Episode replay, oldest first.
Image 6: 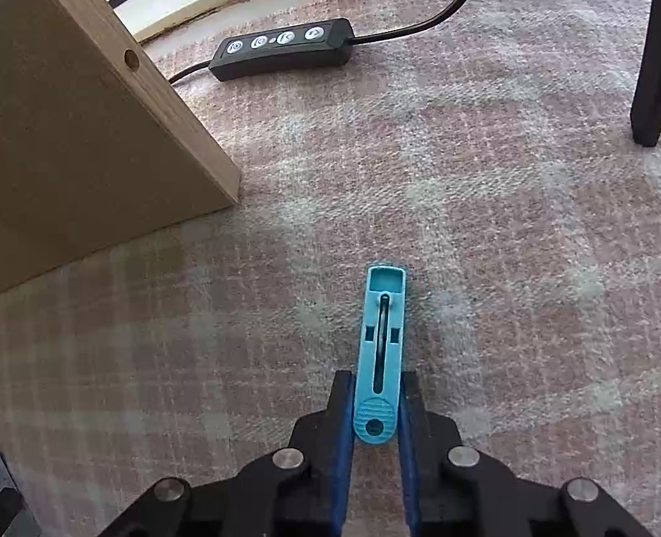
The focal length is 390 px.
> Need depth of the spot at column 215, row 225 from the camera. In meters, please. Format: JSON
{"answer_m": 0.158}
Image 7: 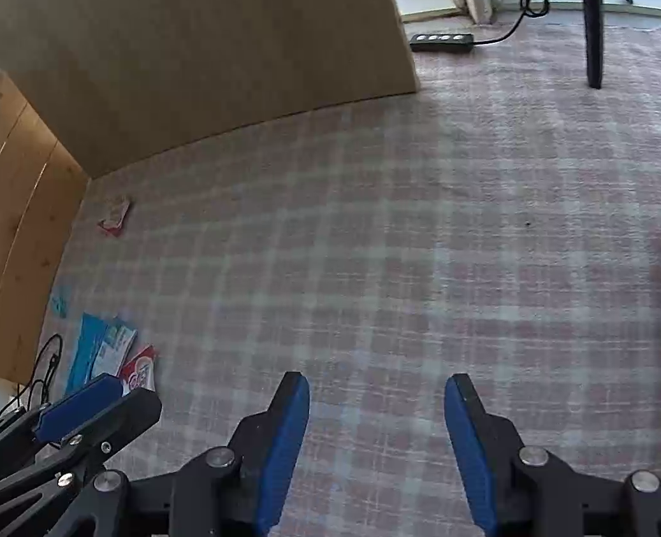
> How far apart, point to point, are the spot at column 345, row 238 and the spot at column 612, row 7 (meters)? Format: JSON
{"answer_m": 0.402}
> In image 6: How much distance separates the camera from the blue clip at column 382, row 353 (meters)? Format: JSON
{"answer_m": 0.117}
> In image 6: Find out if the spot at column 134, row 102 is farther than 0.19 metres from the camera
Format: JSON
{"answer": false}
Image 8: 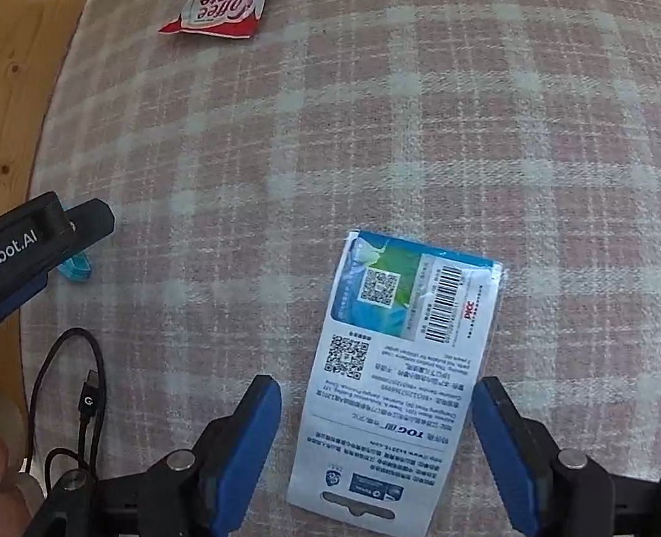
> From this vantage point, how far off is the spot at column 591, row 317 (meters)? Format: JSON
{"answer_m": 0.119}
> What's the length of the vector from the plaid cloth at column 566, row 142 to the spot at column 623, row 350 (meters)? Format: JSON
{"answer_m": 0.084}
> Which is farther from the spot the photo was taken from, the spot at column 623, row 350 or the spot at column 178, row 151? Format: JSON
{"answer": "spot at column 178, row 151"}
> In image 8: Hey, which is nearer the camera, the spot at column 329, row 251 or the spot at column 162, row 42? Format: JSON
{"answer": "spot at column 329, row 251"}
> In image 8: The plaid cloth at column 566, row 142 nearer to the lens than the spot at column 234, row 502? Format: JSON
{"answer": false}
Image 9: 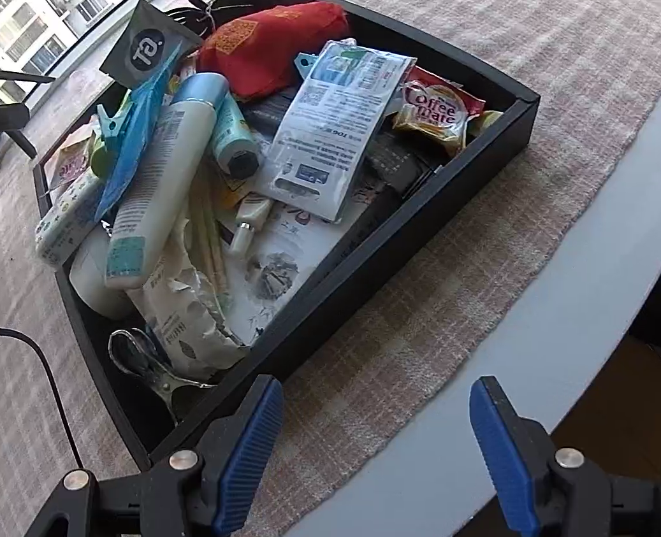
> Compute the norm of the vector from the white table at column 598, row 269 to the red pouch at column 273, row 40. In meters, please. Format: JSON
{"answer_m": 0.264}
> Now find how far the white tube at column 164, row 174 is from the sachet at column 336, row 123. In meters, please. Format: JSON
{"answer_m": 0.097}
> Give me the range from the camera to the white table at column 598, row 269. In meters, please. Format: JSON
{"answer_m": 0.196}
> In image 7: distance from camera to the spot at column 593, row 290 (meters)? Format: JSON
{"answer_m": 0.216}
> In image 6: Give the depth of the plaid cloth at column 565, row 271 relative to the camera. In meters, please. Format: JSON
{"answer_m": 0.114}
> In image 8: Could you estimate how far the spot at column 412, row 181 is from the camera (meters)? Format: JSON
{"answer_m": 0.144}
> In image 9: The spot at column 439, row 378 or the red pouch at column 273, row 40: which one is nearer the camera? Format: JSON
{"answer": "spot at column 439, row 378"}
